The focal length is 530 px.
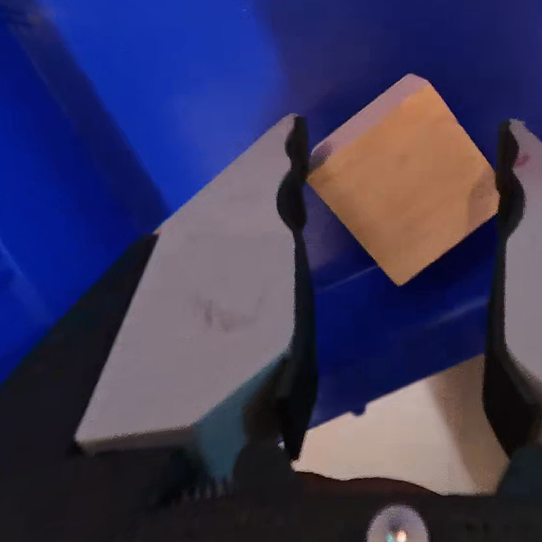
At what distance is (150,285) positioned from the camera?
0.09 m

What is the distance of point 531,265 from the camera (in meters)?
0.08

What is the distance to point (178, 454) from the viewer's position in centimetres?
7.1

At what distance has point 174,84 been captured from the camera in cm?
17.9

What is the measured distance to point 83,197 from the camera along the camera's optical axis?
188 millimetres

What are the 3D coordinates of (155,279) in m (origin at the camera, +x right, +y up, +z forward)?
(-0.017, 0.000, 0.092)

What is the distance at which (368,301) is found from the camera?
0.17m

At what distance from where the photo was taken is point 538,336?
0.07m

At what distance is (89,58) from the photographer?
0.18 meters

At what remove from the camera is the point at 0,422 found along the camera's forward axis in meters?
0.08
